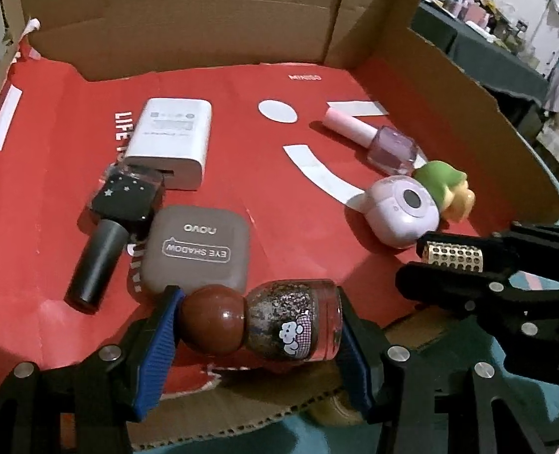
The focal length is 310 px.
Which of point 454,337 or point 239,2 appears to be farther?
point 239,2

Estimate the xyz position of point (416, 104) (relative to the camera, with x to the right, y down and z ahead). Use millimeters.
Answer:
(138, -120, 267)

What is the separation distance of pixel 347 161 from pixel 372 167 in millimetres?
21

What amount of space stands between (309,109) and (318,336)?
203mm

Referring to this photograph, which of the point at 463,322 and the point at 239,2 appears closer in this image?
the point at 463,322

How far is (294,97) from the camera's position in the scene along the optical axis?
0.825 feet

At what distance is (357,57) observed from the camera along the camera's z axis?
298mm

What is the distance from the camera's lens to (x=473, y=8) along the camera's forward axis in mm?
1046

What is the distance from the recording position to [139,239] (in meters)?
0.14

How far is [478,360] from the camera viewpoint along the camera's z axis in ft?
0.50

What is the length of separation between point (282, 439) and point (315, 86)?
0.28m

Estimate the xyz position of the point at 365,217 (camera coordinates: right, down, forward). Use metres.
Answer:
(0.052, -0.005, 0.180)

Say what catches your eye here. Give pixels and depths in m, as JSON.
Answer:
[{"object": "round brown cap", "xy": [213, 320], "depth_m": 0.094}, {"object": "cardboard tray", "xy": [205, 21], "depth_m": 0.210}, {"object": "black bottle", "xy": [116, 221], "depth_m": 0.130}, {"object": "glitter nail polish bottle", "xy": [295, 320], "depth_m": 0.094}, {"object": "studded cylinder", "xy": [454, 253], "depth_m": 0.132}, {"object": "brown eye shadow case", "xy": [201, 253], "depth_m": 0.130}]

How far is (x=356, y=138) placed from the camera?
0.726 ft

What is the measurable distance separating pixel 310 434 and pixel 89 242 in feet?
0.44

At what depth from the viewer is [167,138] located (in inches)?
6.09

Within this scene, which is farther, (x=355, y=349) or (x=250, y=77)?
(x=250, y=77)

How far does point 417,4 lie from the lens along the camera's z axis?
0.737 ft
